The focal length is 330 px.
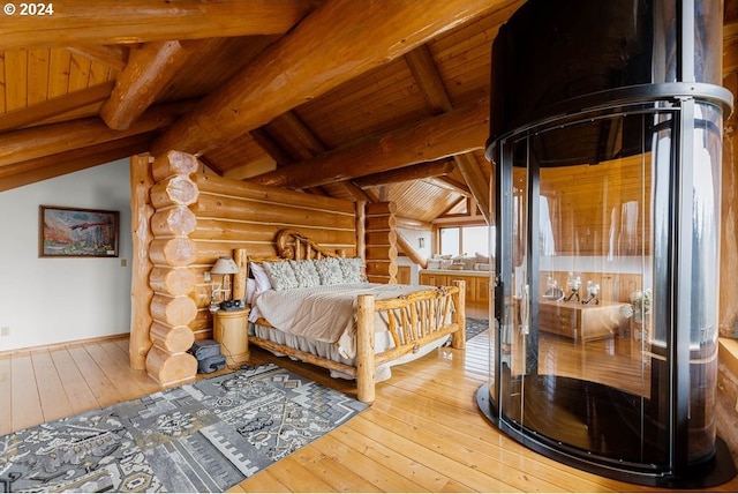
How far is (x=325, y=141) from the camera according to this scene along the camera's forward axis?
18.4 feet

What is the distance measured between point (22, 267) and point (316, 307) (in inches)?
161

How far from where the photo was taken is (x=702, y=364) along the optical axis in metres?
1.83

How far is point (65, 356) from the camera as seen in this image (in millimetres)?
4148

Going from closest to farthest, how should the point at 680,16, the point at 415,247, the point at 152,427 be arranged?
the point at 680,16, the point at 152,427, the point at 415,247

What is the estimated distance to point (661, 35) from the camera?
1.70 metres

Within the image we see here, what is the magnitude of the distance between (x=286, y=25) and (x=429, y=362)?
350cm

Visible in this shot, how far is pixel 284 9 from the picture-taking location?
2189 mm

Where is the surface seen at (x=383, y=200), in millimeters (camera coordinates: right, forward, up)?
(341, 7812, 1104)

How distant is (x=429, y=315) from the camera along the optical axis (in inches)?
148

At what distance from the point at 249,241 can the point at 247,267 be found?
40 centimetres

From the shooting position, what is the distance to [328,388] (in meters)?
3.13

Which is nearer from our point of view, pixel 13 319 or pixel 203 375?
pixel 203 375

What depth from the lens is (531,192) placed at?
9.61ft

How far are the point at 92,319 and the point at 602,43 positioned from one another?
651 centimetres

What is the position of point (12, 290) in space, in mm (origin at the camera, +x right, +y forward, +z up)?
(-4597, 4258, -557)

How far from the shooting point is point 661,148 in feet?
6.25

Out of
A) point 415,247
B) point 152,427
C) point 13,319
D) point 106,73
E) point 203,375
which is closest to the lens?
point 152,427

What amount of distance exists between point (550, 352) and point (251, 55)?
4.15 meters

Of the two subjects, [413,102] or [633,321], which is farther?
[413,102]

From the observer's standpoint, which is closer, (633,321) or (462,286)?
(633,321)

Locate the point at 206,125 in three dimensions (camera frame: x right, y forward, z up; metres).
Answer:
(-1.62, 3.31, 1.22)

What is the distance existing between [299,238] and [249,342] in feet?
5.65
